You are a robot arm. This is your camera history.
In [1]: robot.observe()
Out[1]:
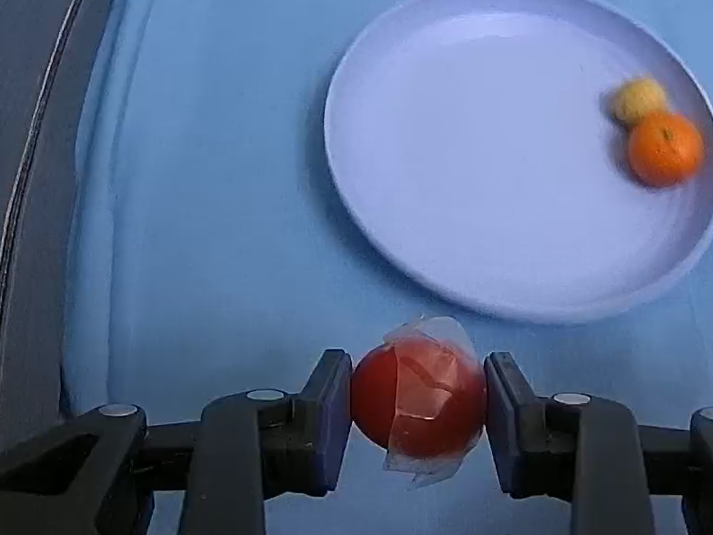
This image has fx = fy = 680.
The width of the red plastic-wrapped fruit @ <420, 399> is 27 millimeters.
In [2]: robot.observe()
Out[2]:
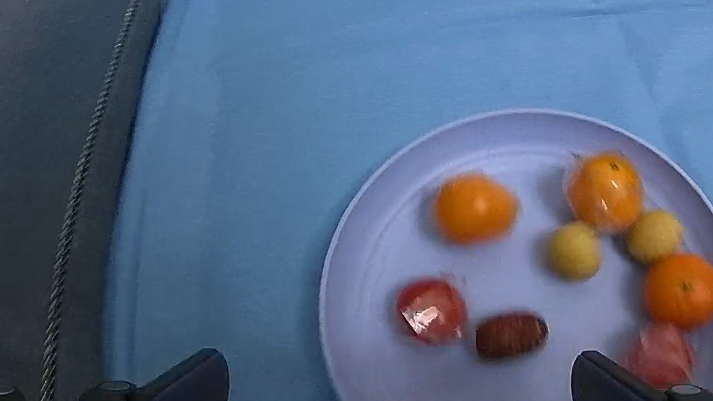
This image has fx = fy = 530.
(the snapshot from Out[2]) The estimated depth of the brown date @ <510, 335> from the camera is 223 millimeters.
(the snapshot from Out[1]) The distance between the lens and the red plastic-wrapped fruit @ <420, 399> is 129 millimeters.
